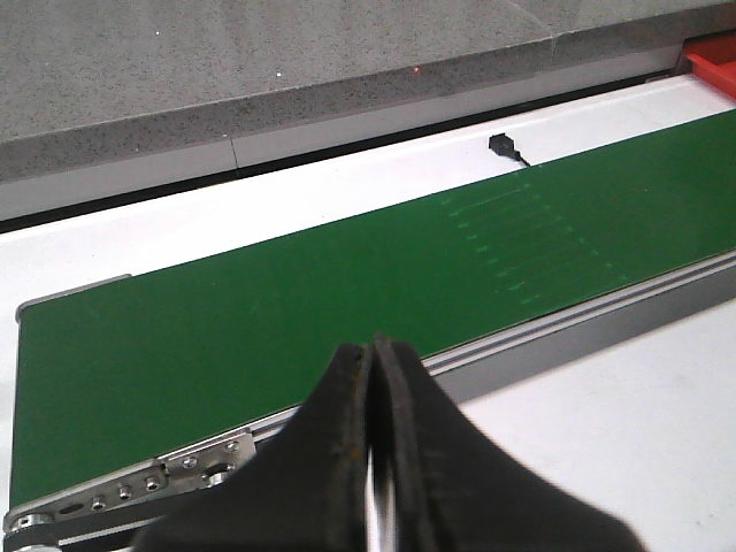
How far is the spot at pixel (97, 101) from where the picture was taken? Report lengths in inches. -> ~21.7 in
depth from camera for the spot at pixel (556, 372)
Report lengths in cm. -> ~42.9 cm
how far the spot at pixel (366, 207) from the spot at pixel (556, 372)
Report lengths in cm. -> ~24.6 cm
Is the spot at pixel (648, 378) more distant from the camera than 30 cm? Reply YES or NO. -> YES
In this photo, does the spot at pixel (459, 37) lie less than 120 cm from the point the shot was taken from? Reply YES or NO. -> YES
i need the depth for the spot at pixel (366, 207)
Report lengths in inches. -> ~22.6 in
